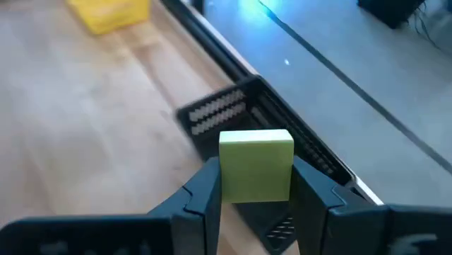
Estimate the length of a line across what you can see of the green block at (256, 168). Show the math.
True span ≈ 3.2 cm
Endpoints: (255, 130), (258, 201)
Span in pixels = √((258 - 255)² + (201 - 130)²) = 71 px
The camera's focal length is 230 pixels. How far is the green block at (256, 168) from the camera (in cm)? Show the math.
Depth = focal length · true span / span in pixels = 230 · 3.2 / 71 = 10.4 cm
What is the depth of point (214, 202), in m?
0.082
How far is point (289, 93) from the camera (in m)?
1.575
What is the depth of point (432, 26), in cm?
233.1
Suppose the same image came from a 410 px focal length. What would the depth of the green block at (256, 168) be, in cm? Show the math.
Depth = focal length · true span / span in pixels = 410 · 3.2 / 71 = 18.5 cm
